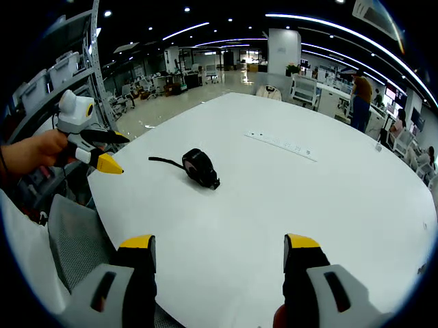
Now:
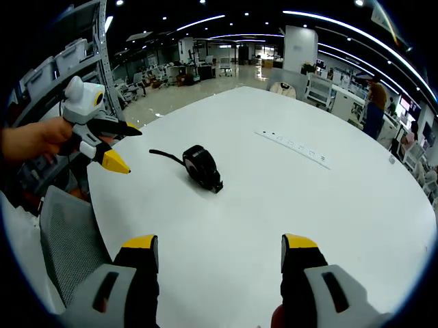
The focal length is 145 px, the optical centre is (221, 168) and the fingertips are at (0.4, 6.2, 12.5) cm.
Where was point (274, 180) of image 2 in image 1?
[266, 176]
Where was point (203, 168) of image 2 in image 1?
[202, 167]
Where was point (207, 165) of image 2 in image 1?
[205, 165]
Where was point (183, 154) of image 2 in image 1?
[183, 157]
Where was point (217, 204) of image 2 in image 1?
[216, 202]
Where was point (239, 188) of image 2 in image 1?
[235, 186]
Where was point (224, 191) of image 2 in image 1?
[222, 189]
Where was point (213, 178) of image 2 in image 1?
[211, 176]
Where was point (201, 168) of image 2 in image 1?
[200, 167]
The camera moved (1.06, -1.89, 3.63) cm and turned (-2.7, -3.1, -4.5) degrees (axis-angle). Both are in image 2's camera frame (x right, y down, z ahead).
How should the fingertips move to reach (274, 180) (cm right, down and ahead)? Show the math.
In image 1: (266, 176)
Lens distortion: small
Corrected for the turn = (266, 176) rotated by (2.7, 3.1, 4.5) degrees = (274, 173)
Disparity in y = 173 - 180 = -7 px, too small to triangulate
Depth ≈ 34.0 cm
Right of the camera ≈ 13.1 cm
Down from the camera ≈ 3.0 cm
From the fingertips = (right, down, depth) - fingertips = (13.1, 3.0, 34.0) - (0.4, 6.2, 12.5) = (12.7, -3.2, 21.5) cm
Between the fingers? no
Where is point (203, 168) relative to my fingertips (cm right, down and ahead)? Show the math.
In image 1: (202, 167)
Lens distortion: small
Corrected for the turn = (202, 167) rotated by (2.7, 3.1, 4.5) degrees = (210, 159)
Disparity in y = 159 - 168 = -9 px, too small to triangulate
Depth ≈ 29.3 cm
Right of the camera = (x - centre x) × depth / focal length = (203 - 221) × 29.3 / 145 = -3.6 cm
Down from the camera = (y - centre y) × depth / focal length = (168 - 168) × 29.3 / 145 = 0.0 cm
From the fingertips = (right, down, depth) - fingertips = (-3.6, 0.0, 29.3) - (0.4, 6.2, 12.5) = (-4.0, -6.2, 16.8) cm
Between the fingers? no
